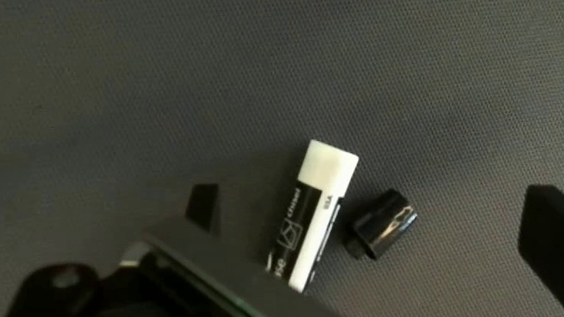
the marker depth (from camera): 8.4 inches
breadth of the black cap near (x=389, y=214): 0.7 inches
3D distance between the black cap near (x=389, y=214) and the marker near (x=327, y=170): 1.3 inches
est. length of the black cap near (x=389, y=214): 1.2 inches
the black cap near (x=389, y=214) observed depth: 8.8 inches
